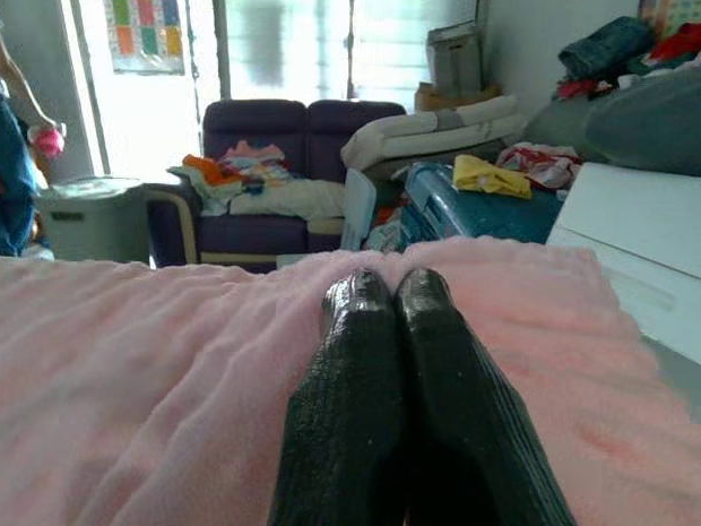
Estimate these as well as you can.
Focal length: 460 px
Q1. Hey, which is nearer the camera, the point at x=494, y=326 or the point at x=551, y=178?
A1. point at x=494, y=326

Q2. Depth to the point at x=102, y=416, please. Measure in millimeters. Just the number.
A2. 128

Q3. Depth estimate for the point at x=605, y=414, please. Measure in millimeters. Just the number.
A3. 110

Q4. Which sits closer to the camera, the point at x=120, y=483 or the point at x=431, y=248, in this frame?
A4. point at x=120, y=483

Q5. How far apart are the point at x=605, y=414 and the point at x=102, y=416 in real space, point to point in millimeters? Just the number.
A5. 132

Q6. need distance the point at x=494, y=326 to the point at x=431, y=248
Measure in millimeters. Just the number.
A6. 31

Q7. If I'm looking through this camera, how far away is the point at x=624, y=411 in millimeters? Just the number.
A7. 111

